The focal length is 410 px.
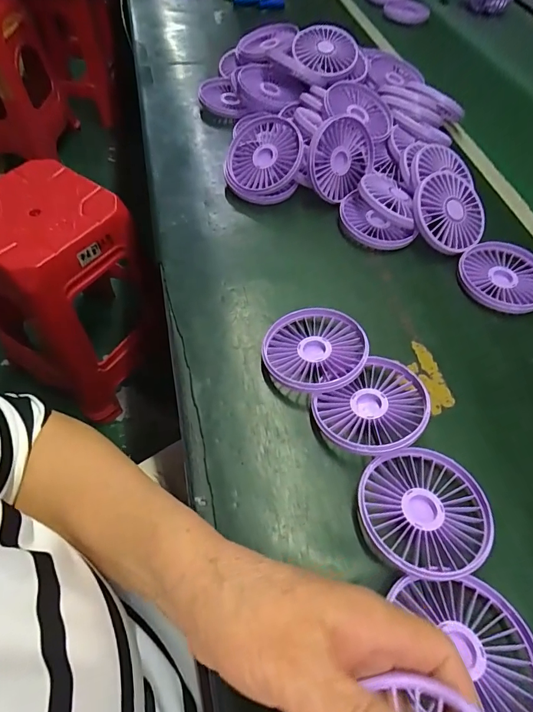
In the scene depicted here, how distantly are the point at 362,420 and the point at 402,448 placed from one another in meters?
0.035

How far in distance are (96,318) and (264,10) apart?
899 mm

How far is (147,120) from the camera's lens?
0.542m

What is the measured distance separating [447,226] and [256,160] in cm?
22.6

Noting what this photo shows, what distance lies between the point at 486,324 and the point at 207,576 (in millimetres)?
345

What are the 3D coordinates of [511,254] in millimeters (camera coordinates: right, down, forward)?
(258, -107, 437)

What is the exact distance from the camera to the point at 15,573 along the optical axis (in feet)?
0.595

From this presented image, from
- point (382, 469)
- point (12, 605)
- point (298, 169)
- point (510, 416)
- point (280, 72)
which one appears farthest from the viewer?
point (280, 72)

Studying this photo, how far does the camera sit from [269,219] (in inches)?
18.58

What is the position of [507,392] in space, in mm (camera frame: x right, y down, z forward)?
(210, 32, 361)

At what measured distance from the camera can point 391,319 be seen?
0.397 meters

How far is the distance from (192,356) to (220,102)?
43.9 centimetres

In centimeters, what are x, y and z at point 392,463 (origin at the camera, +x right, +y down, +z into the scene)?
(9.6, 8.2, 31.6)

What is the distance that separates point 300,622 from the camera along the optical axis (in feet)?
0.517

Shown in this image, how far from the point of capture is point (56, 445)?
0.276 m

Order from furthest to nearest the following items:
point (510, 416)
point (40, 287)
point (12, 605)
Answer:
point (40, 287) > point (510, 416) > point (12, 605)

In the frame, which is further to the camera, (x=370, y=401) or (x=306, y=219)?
(x=306, y=219)

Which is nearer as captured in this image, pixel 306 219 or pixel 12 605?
pixel 12 605

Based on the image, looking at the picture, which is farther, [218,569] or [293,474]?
[293,474]

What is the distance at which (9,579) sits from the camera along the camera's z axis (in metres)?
0.177

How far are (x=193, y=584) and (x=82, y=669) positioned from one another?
2.43 inches

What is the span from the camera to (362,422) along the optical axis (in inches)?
12.67

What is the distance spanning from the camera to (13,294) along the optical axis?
826 mm
